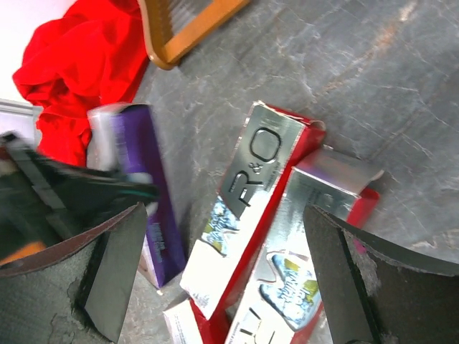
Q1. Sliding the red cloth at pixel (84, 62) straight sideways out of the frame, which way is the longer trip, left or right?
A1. right

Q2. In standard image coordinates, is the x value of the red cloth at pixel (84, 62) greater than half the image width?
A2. no

